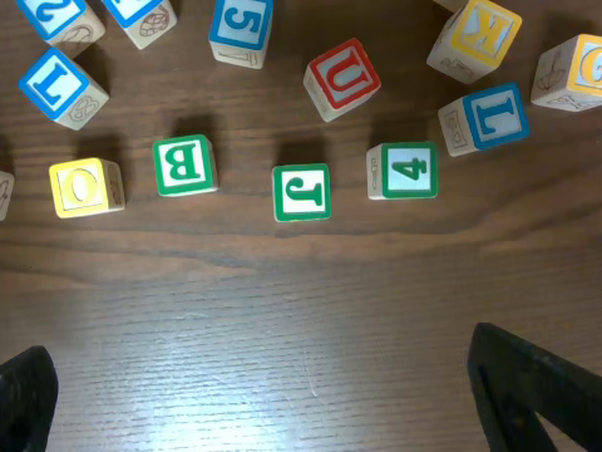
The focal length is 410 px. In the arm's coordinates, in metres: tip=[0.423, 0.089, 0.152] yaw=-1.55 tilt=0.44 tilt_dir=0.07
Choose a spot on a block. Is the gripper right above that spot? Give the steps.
Block: pixel (583, 68)
Going straight down, the gripper lands at: (256, 283)
Error right in the picture ≈ 0.173 m
Error up in the picture ≈ 0.119 m
Picture right, in the arm's axes = (cos(yaw), sin(yaw)) = (cos(-1.55), sin(-1.55)) = (0.021, -1.000)
Picture up, in the arm's axes = (-sin(yaw), cos(yaw)) = (1.000, 0.021)
Move = error right × picture right + error up × picture up = 0.173 × (0.021, -1.000) + 0.119 × (1.000, 0.021) = (0.123, -0.171) m
New position = tip + move = (0.423, 0.089) + (0.123, -0.171) = (0.546, -0.082) m
Distance to move = √(0.123² + (-0.171)²) = 0.211 m
Lined up (within 0.02 m)? 0.211 ≥ 0.02, so no
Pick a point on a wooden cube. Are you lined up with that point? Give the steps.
Wooden cube: pixel (480, 30)
Going straight down, the gripper lands at: (256, 283)
Error right in the picture ≈ 0.119 m
Error up in the picture ≈ 0.140 m
Picture right, in the arm's axes = (cos(yaw), sin(yaw)) = (cos(-1.55), sin(-1.55)) = (0.021, -1.000)
Picture up, in the arm's axes = (-sin(yaw), cos(yaw)) = (1.000, 0.021)
Move = error right × picture right + error up × picture up = 0.119 × (0.021, -1.000) + 0.140 × (1.000, 0.021) = (0.142, -0.116) m
New position = tip + move = (0.423, 0.089) + (0.142, -0.116) = (0.565, -0.027) m
Distance to move = √(0.142² + (-0.116)²) = 0.183 m
Lined up (within 0.02 m)? 0.183 ≥ 0.02, so no
